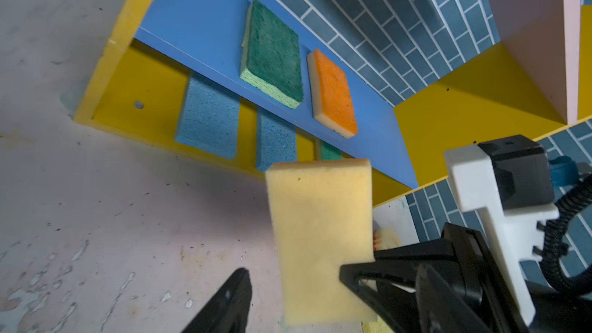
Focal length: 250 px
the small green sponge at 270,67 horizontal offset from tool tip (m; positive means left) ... +0.060
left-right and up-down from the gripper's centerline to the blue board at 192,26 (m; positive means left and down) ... [+0.123, -0.069]
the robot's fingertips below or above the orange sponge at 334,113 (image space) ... below
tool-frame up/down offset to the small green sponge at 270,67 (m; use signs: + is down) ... -0.029
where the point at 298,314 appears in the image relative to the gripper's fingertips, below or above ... below
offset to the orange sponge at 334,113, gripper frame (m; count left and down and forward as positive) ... [-0.008, +0.034, +0.234]
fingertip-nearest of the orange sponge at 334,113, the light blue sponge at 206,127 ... orange sponge
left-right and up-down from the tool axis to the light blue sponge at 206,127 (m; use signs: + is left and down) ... [+0.161, +0.053]
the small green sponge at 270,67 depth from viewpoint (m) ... 0.256
